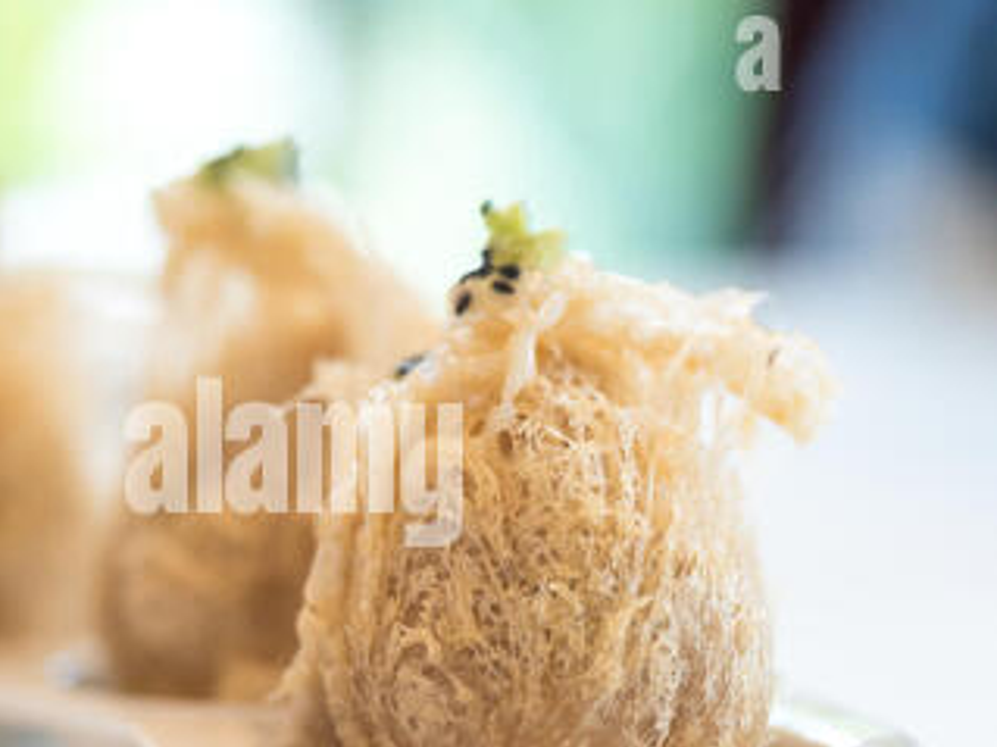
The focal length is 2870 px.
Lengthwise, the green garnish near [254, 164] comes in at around 14 millimeters.
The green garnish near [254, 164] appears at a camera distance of 390 millimeters.
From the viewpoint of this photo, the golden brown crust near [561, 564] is 305 millimeters away.
